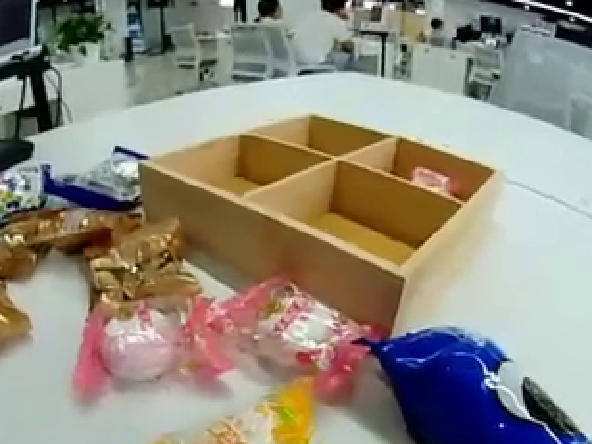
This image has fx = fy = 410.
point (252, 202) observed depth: 23.2 cm
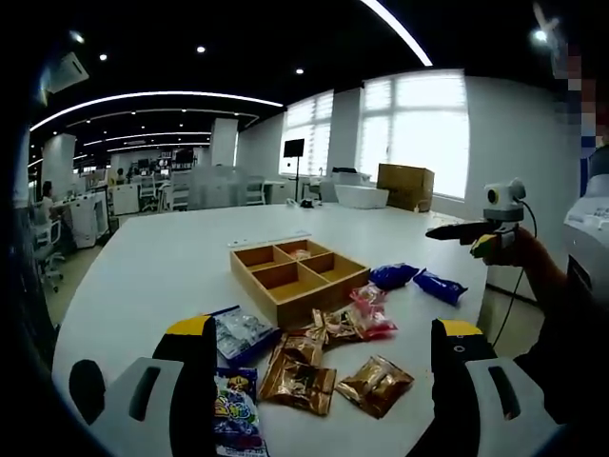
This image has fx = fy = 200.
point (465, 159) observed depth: 182.9 cm
